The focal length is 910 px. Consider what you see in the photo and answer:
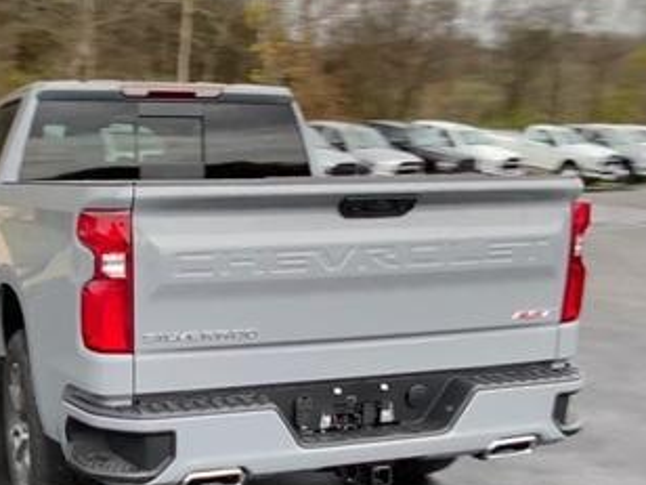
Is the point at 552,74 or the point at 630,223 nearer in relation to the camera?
the point at 630,223

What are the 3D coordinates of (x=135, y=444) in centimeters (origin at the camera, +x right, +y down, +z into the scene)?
(-63, 67, 295)

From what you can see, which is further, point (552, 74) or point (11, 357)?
point (552, 74)

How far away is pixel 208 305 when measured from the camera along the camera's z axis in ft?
9.98

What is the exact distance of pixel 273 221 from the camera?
3.13 metres

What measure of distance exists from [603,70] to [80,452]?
40.5m

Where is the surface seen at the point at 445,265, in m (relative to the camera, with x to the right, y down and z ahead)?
(0.45, 0.09, 3.44)

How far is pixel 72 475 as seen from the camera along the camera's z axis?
363cm

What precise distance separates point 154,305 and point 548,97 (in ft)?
129

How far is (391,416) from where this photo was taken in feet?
11.1

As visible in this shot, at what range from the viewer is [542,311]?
12.1 feet

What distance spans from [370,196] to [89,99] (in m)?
2.11

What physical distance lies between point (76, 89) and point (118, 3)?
23.6 m

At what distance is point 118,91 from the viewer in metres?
4.76

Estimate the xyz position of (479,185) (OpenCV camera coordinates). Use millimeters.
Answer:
(578, -207, 3485)

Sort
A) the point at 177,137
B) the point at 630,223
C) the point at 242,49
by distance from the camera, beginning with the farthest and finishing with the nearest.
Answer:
the point at 242,49, the point at 630,223, the point at 177,137

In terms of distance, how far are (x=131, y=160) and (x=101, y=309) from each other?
2061 millimetres

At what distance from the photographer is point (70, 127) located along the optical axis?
4.75 meters

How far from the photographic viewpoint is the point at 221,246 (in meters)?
3.03

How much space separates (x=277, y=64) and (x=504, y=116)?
14012mm

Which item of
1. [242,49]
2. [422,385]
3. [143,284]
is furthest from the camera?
[242,49]

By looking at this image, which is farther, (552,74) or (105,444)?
(552,74)

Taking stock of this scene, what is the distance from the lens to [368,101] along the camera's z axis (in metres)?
34.3
